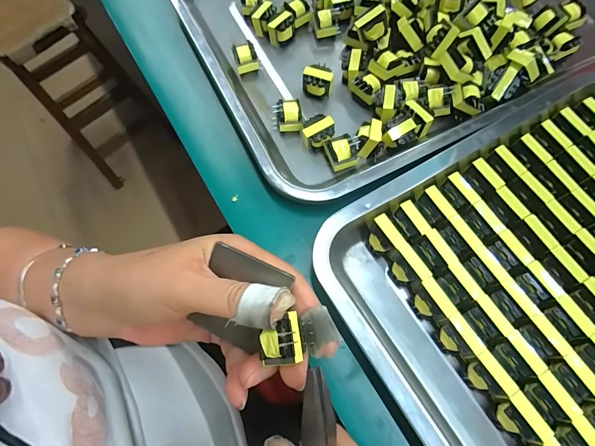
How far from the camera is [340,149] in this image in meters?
0.252

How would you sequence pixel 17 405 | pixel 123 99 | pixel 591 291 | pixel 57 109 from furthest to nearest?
pixel 123 99, pixel 57 109, pixel 591 291, pixel 17 405

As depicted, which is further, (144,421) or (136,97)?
(136,97)

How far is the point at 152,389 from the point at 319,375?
0.671 ft

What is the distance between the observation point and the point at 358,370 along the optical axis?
0.693 feet

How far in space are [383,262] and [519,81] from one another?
0.177 meters

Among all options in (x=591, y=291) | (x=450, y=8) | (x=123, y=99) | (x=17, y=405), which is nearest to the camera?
(x=17, y=405)

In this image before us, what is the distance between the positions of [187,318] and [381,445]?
0.131m

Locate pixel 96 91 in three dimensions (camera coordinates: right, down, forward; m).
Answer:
(-0.728, -0.476, 1.256)

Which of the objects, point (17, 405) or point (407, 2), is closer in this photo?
point (17, 405)

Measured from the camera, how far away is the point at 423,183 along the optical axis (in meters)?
0.237

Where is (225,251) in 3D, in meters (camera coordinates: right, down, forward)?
(-0.040, 0.016, 0.191)

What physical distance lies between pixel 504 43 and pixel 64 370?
0.383 meters

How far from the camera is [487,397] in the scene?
20.5 cm

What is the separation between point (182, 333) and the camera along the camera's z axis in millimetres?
205

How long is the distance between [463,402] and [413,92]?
0.218 m

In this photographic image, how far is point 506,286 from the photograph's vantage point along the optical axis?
20.9 centimetres

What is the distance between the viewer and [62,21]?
29.89 inches

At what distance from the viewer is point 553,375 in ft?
0.617

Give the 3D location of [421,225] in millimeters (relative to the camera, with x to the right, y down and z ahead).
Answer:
(79, 2, 221)

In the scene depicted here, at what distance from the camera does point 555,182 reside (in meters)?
0.236

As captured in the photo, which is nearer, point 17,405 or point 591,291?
point 17,405

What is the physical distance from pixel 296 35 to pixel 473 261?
0.252 m
